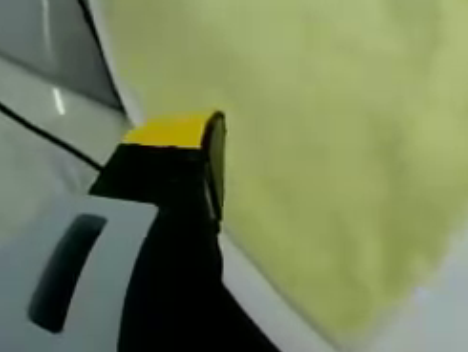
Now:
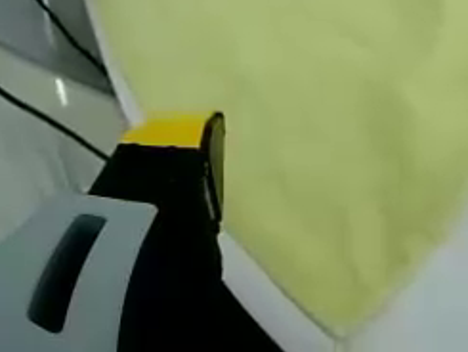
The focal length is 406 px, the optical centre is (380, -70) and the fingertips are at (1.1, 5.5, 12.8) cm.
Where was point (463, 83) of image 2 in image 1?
[463, 107]
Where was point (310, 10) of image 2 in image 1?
[314, 34]
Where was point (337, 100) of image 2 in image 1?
[339, 120]
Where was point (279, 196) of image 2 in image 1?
[282, 206]
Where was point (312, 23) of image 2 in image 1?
[315, 47]
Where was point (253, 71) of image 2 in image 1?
[256, 90]
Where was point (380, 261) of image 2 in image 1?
[380, 274]
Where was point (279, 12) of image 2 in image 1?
[284, 35]
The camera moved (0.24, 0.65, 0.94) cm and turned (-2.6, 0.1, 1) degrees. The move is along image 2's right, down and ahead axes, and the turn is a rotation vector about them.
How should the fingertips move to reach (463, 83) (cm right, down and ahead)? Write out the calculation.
Match in image 1: (463, 107)
Lens distortion: too large to triangulate
Depth: about 16.3 cm
Right of the camera: about 3.5 cm
Down from the camera: about 6.5 cm
Offset = (right, down, depth) - fingertips = (3.5, 6.5, 16.3) - (1.1, 5.5, 12.8) = (2.4, 1.0, 3.5) cm
Between the fingers? no
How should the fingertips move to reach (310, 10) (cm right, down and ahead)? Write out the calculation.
Match in image 1: (314, 34)
Lens distortion: small
With the camera's turn undone = (314, 34) rotated by (2.6, -0.1, -1) degrees = (316, 16)
Disparity in x = 316 - 310 = 6 px, too small to triangulate
Depth: about 21.3 cm
Right of the camera: about -3.8 cm
Down from the camera: about 4.3 cm
Offset = (right, down, depth) - fingertips = (-3.8, 4.3, 21.3) - (1.1, 5.5, 12.8) = (-4.9, -1.2, 8.5) cm
Between the fingers? no
